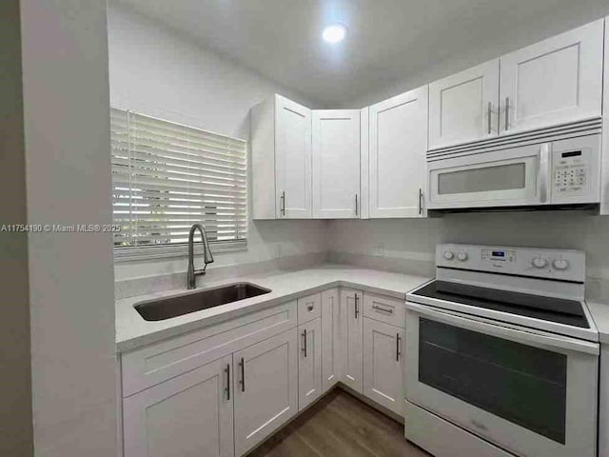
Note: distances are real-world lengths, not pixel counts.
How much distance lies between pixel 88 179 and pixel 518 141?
72.8 inches

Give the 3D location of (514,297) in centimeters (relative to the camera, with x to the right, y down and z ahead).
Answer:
(121, 40, 146)

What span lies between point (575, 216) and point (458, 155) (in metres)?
0.74

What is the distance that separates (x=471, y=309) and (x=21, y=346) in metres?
1.64

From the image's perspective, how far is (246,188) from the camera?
2.09 m

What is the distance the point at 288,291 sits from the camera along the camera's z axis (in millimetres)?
1626

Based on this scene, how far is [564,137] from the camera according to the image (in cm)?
124

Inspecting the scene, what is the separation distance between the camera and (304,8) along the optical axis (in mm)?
1458

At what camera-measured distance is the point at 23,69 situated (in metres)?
0.44

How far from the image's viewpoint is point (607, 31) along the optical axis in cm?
116

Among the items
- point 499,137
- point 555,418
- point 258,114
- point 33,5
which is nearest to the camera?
point 33,5

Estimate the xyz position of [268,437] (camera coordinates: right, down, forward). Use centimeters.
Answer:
(-22, 131, 159)

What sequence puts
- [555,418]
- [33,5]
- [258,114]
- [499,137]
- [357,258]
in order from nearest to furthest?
1. [33,5]
2. [555,418]
3. [499,137]
4. [258,114]
5. [357,258]

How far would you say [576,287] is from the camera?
4.55ft

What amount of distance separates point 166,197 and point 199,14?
1.12 metres

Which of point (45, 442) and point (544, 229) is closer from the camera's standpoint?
point (45, 442)

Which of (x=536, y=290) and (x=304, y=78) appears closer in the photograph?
(x=536, y=290)

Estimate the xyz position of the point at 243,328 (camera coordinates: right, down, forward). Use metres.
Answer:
(-0.33, 0.54, 1.36)

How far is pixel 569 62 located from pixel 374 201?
4.14ft

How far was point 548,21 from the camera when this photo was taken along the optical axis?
155 centimetres

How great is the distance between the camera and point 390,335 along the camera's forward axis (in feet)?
5.52

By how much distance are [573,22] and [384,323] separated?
213 centimetres

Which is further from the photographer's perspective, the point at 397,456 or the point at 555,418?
the point at 397,456
